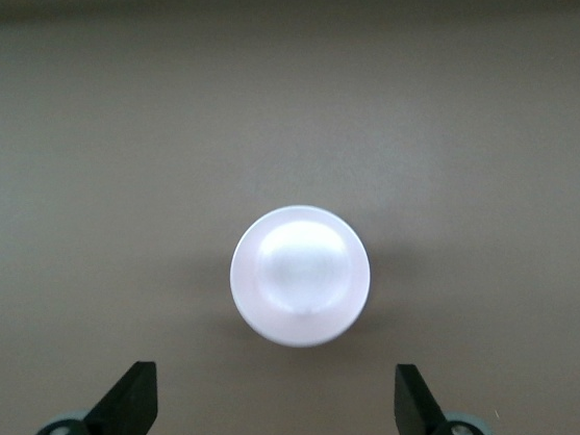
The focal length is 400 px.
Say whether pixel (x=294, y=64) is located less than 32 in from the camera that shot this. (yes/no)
yes
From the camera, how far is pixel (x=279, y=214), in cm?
approximately 36.8 cm
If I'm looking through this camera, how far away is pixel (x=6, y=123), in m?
approximately 0.416 m
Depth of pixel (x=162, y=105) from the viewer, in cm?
approximately 40.1 cm
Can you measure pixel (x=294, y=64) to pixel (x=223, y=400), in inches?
approximately 13.2 in
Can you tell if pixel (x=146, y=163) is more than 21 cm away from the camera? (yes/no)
yes
